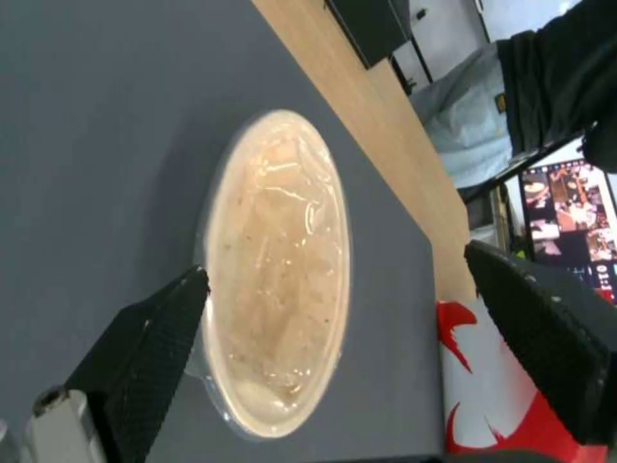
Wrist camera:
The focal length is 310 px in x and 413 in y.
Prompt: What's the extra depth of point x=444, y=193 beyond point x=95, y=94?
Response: 689 mm

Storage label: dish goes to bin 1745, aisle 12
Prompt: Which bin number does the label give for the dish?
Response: The label says the dish goes to bin 1745.

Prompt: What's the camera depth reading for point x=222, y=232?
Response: 229 mm

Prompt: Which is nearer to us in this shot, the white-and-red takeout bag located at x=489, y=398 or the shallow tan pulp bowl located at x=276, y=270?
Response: the shallow tan pulp bowl

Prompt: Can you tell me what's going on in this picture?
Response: A shallow round tan dish with a shiny, clear-looking surface sits on a dark gray tabletop between two black gripper fingers, with a person in jeans in the background.

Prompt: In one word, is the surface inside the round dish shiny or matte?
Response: Shiny

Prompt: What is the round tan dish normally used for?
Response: Holding food

